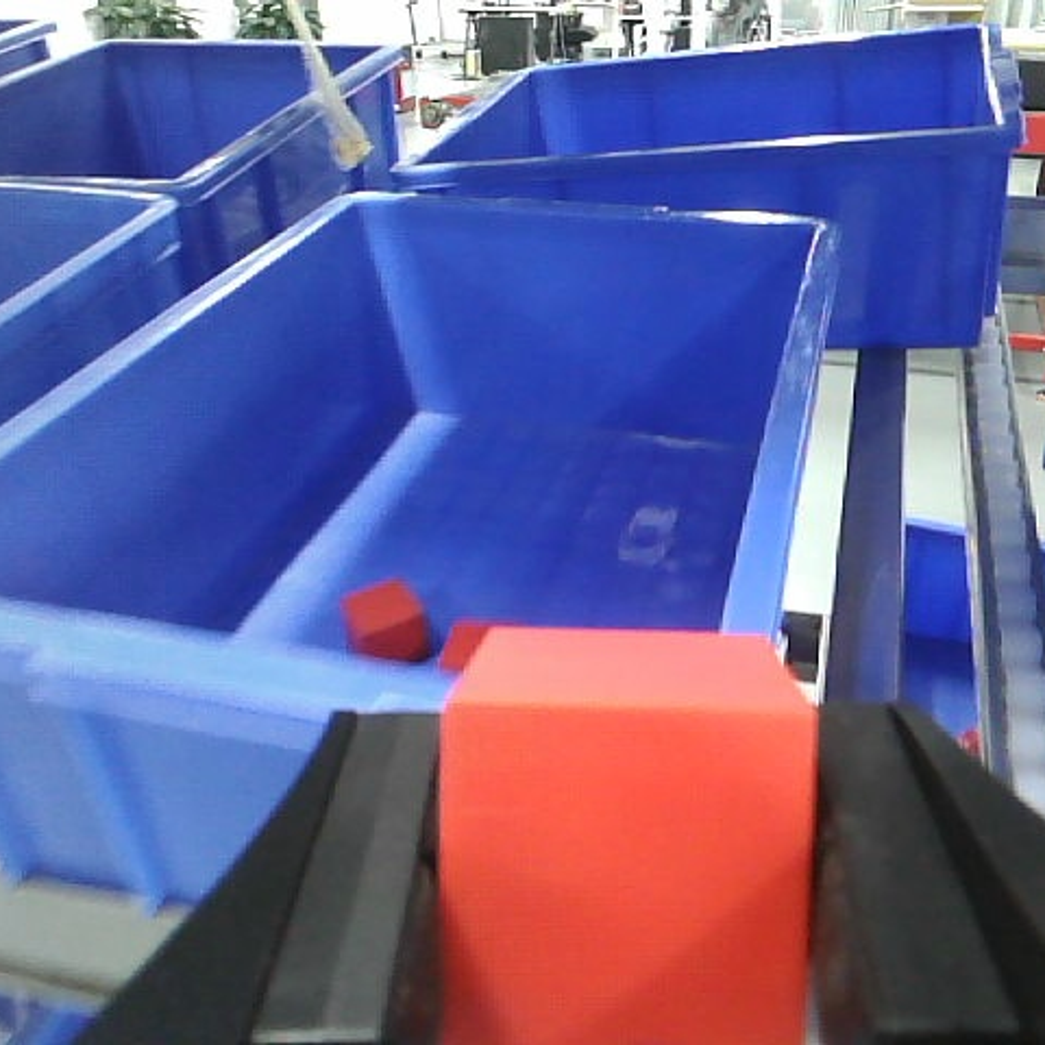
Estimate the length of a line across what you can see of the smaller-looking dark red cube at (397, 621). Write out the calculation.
Physical span ≈ 4.2 cm
Edge pixels: (348, 635), (426, 614)
Apparent span = √((426 − 348)² + (635 − 614)²) = 81 px
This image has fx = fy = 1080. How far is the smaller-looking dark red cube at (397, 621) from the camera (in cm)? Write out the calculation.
Depth = focal length × physical span / apparent span = 1080 × 4.2 / 81 = 56.0 cm
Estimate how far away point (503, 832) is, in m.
0.093
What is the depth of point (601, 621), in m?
0.615
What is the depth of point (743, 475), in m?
0.738
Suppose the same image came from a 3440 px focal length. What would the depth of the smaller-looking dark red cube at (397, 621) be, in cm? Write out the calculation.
Depth = focal length × physical span / apparent span = 3440 × 4.2 / 81 = 178.4 cm
